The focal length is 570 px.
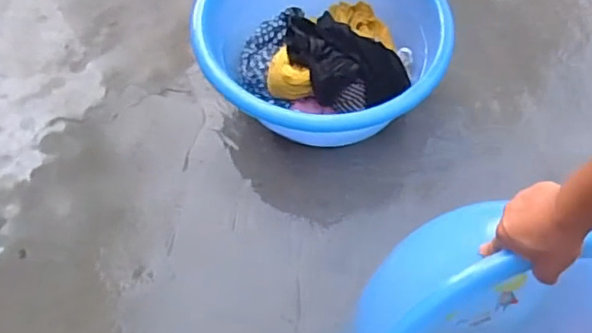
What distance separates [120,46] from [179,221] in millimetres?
423

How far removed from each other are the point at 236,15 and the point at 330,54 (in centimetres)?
21.5

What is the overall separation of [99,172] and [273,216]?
1.082 ft

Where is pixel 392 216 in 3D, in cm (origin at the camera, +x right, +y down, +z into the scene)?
(17.5, 9.1, 102.2)

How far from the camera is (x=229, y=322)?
36.87 inches

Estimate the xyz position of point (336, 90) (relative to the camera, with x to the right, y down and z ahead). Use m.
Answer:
(0.076, -0.138, 1.043)

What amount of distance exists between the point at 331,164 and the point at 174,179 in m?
0.29

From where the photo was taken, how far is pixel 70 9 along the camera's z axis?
1310 millimetres

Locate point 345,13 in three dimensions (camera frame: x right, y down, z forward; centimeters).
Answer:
(10.4, -31.4, 117.5)

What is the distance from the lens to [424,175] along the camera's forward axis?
1.06 meters

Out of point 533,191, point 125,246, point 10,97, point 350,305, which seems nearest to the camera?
point 533,191

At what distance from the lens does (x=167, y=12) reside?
127.7 cm

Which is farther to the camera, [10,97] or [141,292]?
[10,97]

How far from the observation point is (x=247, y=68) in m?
1.10

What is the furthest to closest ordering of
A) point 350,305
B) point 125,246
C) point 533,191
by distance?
point 125,246
point 350,305
point 533,191

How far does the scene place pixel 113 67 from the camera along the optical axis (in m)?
1.23

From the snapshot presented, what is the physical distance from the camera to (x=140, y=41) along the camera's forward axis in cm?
125.5

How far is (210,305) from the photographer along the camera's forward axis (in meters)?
0.95

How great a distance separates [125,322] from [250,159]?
1.128 feet

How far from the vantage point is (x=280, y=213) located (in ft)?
3.42

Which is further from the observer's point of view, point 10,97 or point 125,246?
point 10,97

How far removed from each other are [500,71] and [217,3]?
59.3 cm

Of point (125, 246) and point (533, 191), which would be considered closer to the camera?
point (533, 191)
